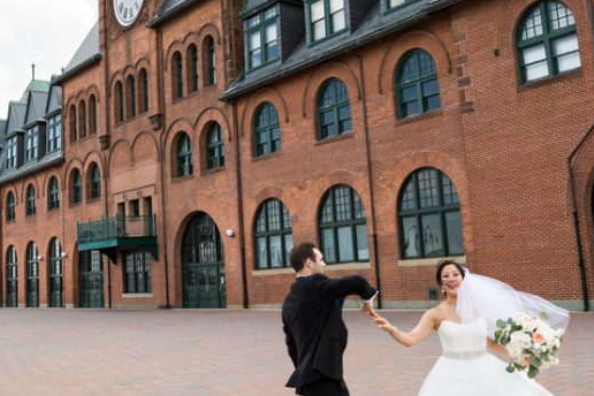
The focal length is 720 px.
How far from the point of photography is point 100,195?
39268 mm

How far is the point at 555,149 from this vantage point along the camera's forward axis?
16.7m

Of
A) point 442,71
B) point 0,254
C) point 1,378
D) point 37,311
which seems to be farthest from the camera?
point 0,254

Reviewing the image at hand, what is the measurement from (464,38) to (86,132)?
2720cm

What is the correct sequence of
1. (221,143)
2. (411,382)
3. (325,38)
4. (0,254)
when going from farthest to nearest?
(0,254) → (221,143) → (325,38) → (411,382)

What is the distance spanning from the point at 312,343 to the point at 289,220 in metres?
22.1

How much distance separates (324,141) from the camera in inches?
965

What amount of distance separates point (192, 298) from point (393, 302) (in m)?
12.8

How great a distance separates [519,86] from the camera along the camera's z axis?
17.6 metres

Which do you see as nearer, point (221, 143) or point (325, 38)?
point (325, 38)

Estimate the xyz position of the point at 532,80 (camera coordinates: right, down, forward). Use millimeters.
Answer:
(5924, -2986, 17410)

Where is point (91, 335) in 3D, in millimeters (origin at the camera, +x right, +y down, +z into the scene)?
(-5513, 3752, 20577)

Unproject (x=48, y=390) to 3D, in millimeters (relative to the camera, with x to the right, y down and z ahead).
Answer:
(-3440, 2716, 10719)

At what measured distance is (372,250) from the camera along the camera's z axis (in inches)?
878

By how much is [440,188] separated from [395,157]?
1911mm

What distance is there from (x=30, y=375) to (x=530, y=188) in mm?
11610

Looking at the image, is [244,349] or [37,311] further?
[37,311]

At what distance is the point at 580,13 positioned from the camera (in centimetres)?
1627

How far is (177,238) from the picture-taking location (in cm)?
3258

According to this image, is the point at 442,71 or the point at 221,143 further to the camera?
the point at 221,143

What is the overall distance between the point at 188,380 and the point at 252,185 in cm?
1744

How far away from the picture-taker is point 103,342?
713 inches

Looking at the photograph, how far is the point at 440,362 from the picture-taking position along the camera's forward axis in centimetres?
439
